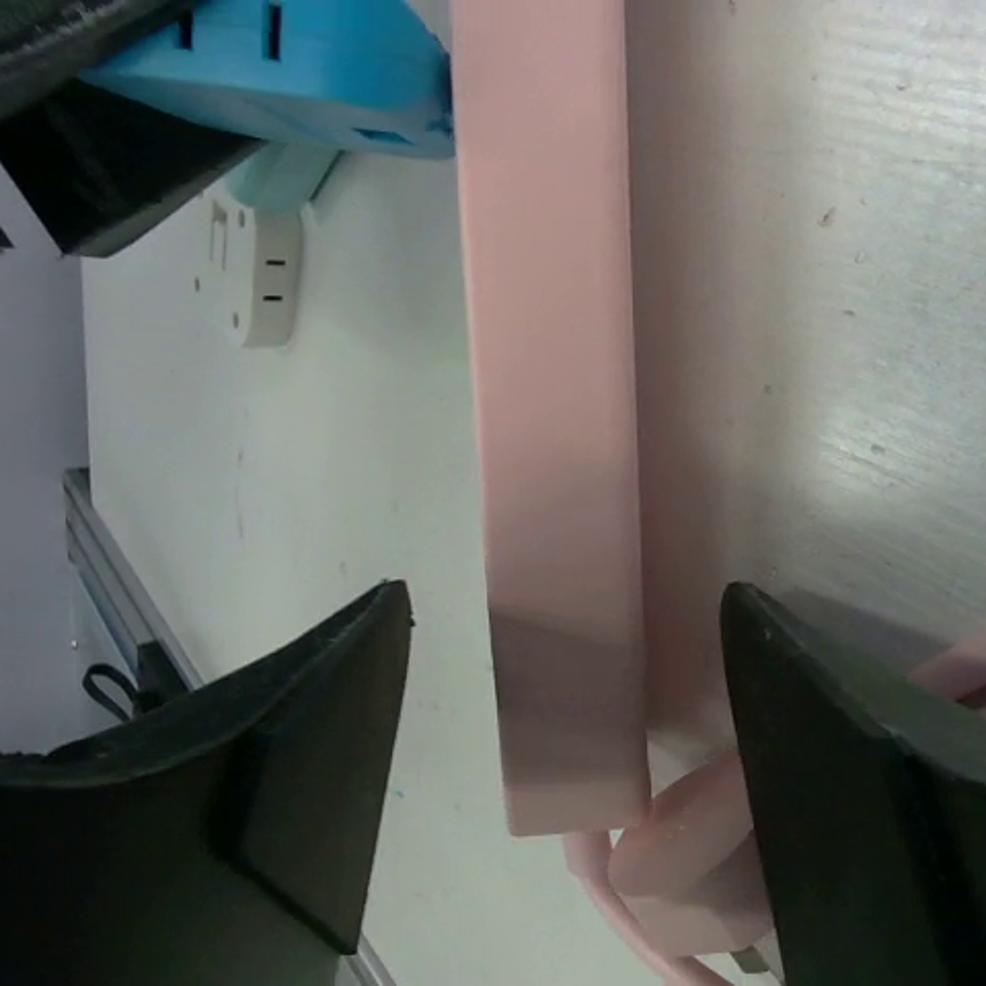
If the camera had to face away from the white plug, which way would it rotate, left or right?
right
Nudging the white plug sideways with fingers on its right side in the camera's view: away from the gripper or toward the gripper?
away from the gripper
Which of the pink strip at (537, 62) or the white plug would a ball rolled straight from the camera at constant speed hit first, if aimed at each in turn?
the pink strip
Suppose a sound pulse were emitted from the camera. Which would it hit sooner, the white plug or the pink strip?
the pink strip
